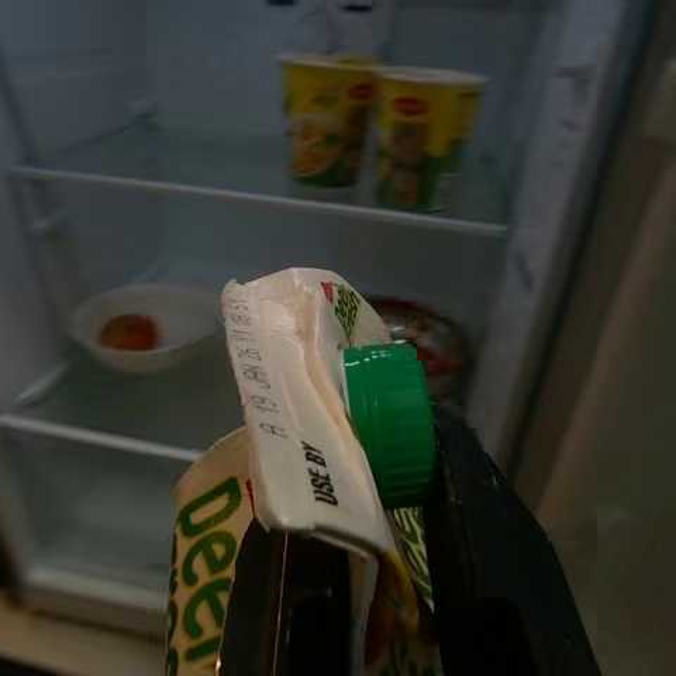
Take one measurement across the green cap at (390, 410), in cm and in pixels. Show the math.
Actual span ~ 2.6 cm
Opposite edges: (381, 343), (405, 508)
Apparent span = sqrt((405 - 381)**2 + (508 - 343)**2) = 167 px
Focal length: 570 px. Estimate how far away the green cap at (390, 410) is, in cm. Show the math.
Distance from the camera = focal length * actual span / apparent span = 570 * 2.6 / 167 = 8.9 cm
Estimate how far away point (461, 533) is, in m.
0.071
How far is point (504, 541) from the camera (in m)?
0.071
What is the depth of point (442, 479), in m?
0.078
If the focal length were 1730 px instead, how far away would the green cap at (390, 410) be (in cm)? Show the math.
Distance from the camera = focal length * actual span / apparent span = 1730 * 2.6 / 167 = 26.9 cm
